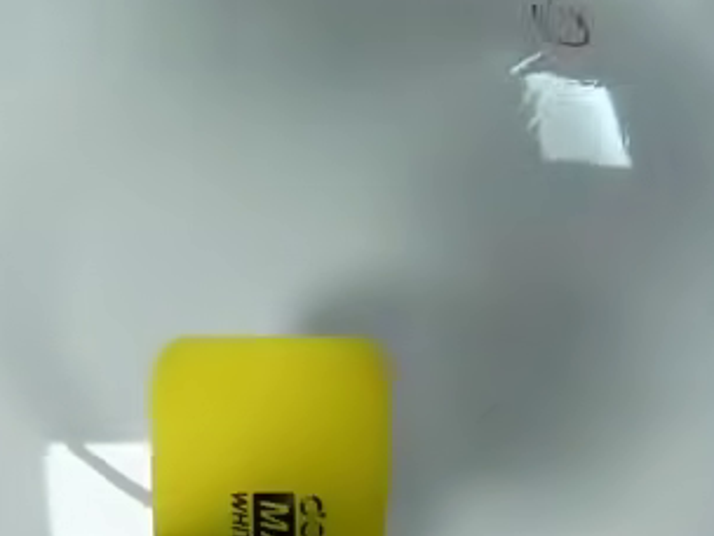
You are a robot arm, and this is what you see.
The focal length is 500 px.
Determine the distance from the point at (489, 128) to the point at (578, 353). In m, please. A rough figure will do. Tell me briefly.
The straight-line distance between the point at (489, 128) and the point at (578, 353) is 0.11 m.
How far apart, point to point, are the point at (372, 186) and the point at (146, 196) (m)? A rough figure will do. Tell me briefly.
The real-world distance between the point at (372, 186) and the point at (146, 196) is approximately 0.09 m.
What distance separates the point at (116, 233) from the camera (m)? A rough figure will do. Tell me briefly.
Seen from the camera, the point at (116, 233) lies at a depth of 0.19 m.
